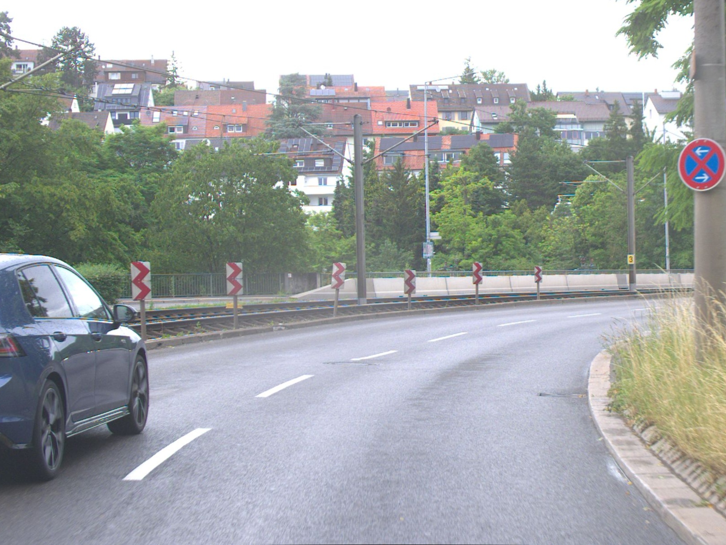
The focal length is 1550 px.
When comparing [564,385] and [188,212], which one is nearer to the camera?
[564,385]

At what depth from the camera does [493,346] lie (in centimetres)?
2653

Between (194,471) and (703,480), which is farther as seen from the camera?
(194,471)

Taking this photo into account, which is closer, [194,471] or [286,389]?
[194,471]

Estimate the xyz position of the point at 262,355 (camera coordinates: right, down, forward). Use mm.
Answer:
(-1464, 1197, 22648)

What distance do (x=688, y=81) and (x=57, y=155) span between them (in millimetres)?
35627

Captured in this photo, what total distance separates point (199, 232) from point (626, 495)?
5964cm

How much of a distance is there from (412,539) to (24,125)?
185ft

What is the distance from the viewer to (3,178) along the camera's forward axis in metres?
52.8

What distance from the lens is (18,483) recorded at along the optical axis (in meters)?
9.05

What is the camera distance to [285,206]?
70701mm

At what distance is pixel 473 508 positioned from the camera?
29.9 ft

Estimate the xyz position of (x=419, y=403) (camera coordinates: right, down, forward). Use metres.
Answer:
(0.57, 1.32, 15.79)

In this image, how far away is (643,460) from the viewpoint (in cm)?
1090

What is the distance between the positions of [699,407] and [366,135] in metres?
35.7

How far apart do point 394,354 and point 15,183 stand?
34855 millimetres

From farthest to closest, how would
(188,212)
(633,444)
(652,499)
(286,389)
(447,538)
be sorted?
(188,212) → (286,389) → (633,444) → (652,499) → (447,538)

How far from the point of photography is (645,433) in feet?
41.4

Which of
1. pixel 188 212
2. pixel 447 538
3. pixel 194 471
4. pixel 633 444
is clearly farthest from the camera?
pixel 188 212

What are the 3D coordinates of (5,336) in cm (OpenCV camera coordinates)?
(-203, 36, 887)

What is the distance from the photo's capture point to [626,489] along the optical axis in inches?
388

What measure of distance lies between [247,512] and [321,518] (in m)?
0.45

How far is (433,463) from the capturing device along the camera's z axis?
1101 centimetres
